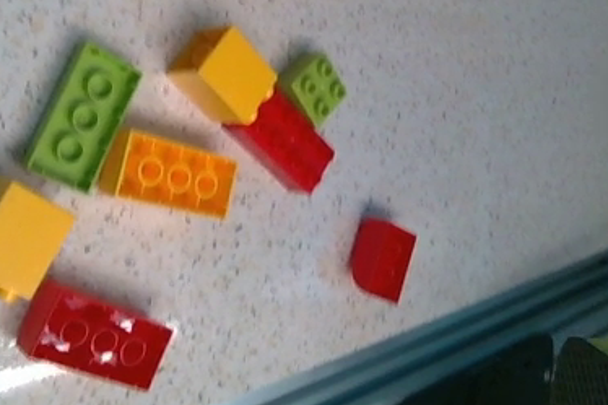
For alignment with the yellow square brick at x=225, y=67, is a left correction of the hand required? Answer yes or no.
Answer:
Yes.
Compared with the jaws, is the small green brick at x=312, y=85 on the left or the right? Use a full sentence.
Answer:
The small green brick at x=312, y=85 lies to the gripper's right.
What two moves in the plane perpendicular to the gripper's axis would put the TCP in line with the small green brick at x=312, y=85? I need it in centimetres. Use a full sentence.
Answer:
The alignment correction needed for the small green brick at x=312, y=85 in the gripper's own frame is 2.6 centimetres to the right and 6.4 centimetres down.
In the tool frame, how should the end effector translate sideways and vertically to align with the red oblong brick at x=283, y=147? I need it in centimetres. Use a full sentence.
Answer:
Aligning the claw with the red oblong brick at x=283, y=147 in the gripper's own frame takes 1.0 centimetres to the right and 9.0 centimetres down.
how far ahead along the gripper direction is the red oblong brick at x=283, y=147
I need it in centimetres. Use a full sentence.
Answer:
The remaining forward travel before the fingers are even with the red oblong brick at x=283, y=147 is 23.8 centimetres.
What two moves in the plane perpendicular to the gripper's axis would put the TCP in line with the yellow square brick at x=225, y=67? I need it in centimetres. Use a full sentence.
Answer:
The in-plane displacement from the gripper axis to the yellow square brick at x=225, y=67 amounts to 2.0 centimetres to the left and 3.8 centimetres down.
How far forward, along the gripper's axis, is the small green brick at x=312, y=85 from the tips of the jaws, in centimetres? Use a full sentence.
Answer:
In the pointing direction, the distance still to close between the jaws and the small green brick at x=312, y=85 is 26.4 centimetres.
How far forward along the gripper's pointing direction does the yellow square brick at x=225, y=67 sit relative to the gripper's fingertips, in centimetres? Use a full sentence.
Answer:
In the gripper's forward direction, the gap from the tips to the yellow square brick at x=225, y=67 measures 22.2 centimetres.
